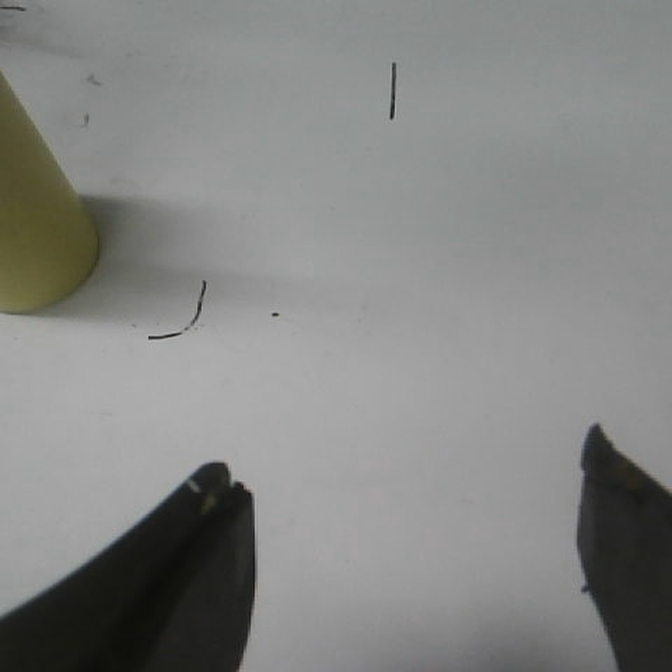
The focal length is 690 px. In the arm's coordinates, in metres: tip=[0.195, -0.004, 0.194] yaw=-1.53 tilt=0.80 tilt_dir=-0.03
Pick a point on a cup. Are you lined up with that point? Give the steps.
Cup: at (25, 231)
Going straight down, the gripper lands at: (385, 588)
Error right in the picture ≈ -0.139 m
Error up in the picture ≈ 0.125 m
Picture right, in the arm's axes = (cos(yaw), sin(yaw)) = (cos(-1.53), sin(-1.53)) = (0.041, -0.999)
Picture up, in the arm's axes = (-sin(yaw), cos(yaw)) = (0.999, 0.041)
Move = error right × picture right + error up × picture up = -0.139 × (0.041, -0.999) + 0.125 × (0.999, 0.041) = (0.119, 0.144) m
Target = tip + move = (0.195, -0.004) + (0.119, 0.144) = (0.314, 0.140) m
Distance to move = √(0.119² + 0.144²) = 0.187 m
Lined up (within 0.02 m)? 0.187 ≥ 0.02, so no
